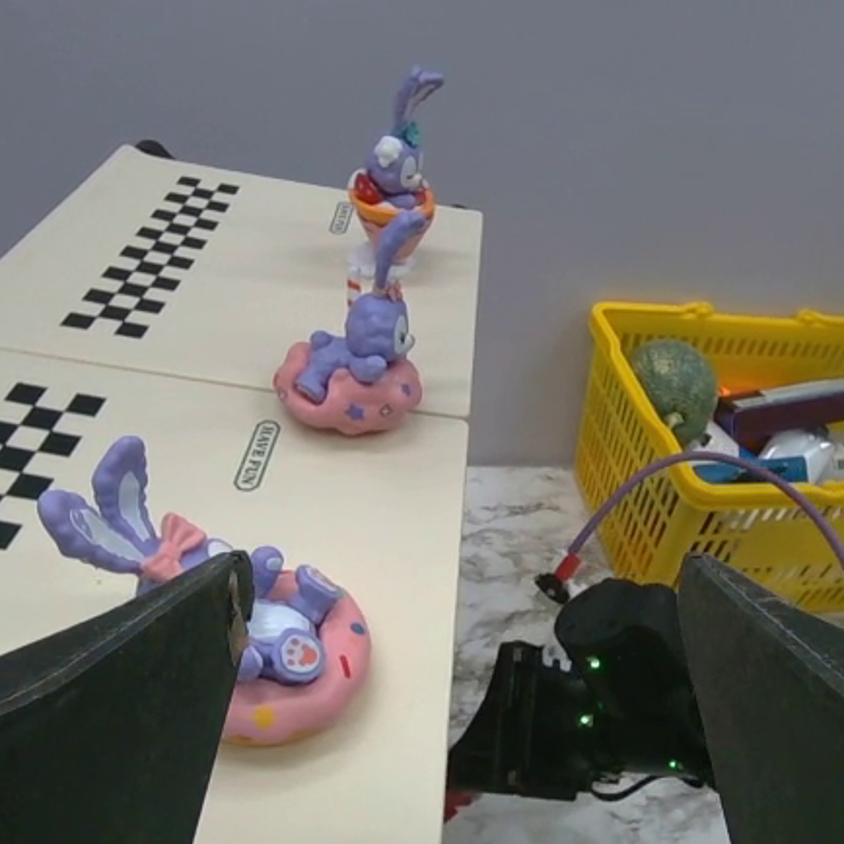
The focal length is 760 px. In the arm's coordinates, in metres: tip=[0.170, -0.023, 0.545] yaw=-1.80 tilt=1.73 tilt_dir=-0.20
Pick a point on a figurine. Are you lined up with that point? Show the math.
Figurine: at (306, 621)
Spot straight below the gripper: (402, 820)
Error right in the image ~ -0.037 m
Error up in the image ~ 0.049 m
Image right, in the arm's axes = (cos(yaw), sin(yaw)) = (cos(-1.80), sin(-1.80)) = (-0.227, -0.974)
Image up, in the arm's axes = (-sin(yaw), cos(yaw)) = (0.974, -0.227)
Move = error right * image right + error up * image up = -0.037 * (-0.227, -0.974) + 0.049 * (0.974, -0.227) = (0.056, 0.025) m
Target = tip + move = (0.170, -0.023) + (0.056, 0.025) = (0.226, 0.002) m
Distance to move = sqrt(0.056**2 + 0.025**2) = 0.061 m
Lined up (within 0.02 m)? 0.061 >= 0.02, so no
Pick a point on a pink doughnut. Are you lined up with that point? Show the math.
Pink doughnut: at (271, 714)
Spot straight below the gripper: (402, 820)
Error right in the image ~ -0.042 m
Error up in the image ~ 0.020 m
Image right, in the arm's axes = (cos(yaw), sin(yaw)) = (cos(-1.80), sin(-1.80)) = (-0.227, -0.974)
Image up, in the arm's axes = (-sin(yaw), cos(yaw)) = (0.974, -0.227)
Move = error right * image right + error up * image up = -0.042 * (-0.227, -0.974) + 0.020 * (0.974, -0.227) = (0.029, 0.036) m
Target = tip + move = (0.170, -0.023) + (0.029, 0.036) = (0.199, 0.013) m
Distance to move = sqrt(0.029**2 + 0.036**2) = 0.046 m
Lined up (within 0.02 m)? 0.046 >= 0.02, so no
